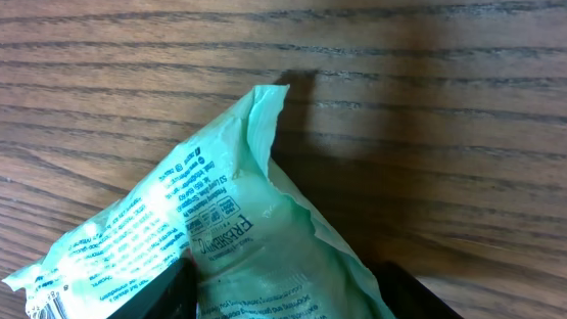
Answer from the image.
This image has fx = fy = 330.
**Question:** What is the fingertip distance to the small barcode in centimeters?
**Answer:** 8.0

**Question:** what in-plane offset gets the end effector aligned with the green packet in the wrist cam view
Answer in centimeters.
**Answer:** 1.9 left and 2.5 up

**Question:** Give me the depth of the green packet. Answer in centimeters.
**Answer:** 8.2

